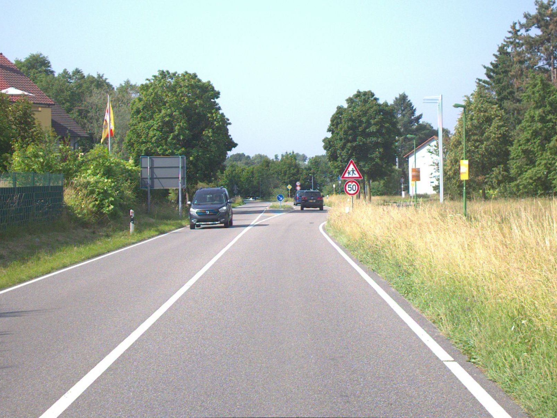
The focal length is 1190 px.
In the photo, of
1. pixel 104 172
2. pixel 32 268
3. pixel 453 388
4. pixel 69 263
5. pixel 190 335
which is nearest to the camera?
pixel 453 388

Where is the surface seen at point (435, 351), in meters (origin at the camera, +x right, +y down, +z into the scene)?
(1.51, 1.36, 11.49)

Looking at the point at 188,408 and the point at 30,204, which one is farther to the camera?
the point at 30,204

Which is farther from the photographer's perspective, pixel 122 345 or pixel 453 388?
pixel 122 345

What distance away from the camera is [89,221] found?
140ft

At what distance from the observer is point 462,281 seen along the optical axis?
14700mm

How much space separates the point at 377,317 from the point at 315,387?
5375 mm

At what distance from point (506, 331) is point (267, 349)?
231 centimetres

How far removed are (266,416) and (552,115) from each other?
73073 millimetres

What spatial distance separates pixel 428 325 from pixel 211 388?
16.4ft

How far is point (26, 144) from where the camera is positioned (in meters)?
50.9

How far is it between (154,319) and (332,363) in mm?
4197

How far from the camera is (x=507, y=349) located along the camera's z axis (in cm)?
1060

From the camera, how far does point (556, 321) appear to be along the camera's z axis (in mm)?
9996

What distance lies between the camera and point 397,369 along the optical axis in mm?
10406

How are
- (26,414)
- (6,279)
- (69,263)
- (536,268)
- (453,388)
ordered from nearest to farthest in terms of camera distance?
1. (26,414)
2. (453,388)
3. (536,268)
4. (6,279)
5. (69,263)

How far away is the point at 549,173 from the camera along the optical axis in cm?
7821

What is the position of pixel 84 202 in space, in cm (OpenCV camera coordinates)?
(-702, -23, 4327)

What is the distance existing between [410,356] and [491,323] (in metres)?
1.78

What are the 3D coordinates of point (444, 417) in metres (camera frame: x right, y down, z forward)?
(1.13, 1.42, 8.19)

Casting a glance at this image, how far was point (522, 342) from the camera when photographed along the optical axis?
10.7 m

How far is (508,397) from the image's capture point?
29.6ft
